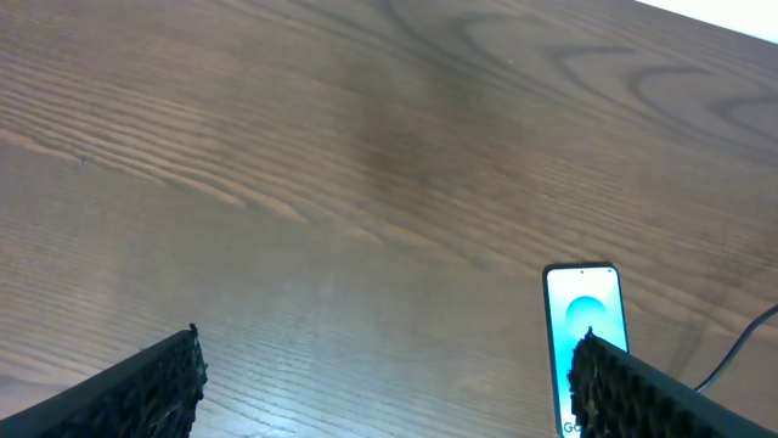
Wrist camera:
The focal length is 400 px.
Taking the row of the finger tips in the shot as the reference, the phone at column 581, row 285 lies above it.
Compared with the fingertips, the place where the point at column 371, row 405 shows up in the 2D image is lower.
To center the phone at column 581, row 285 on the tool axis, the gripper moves 183 millimeters to the right and 152 millimeters down.
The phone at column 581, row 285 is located 340 millimeters from the end effector's fingertips.
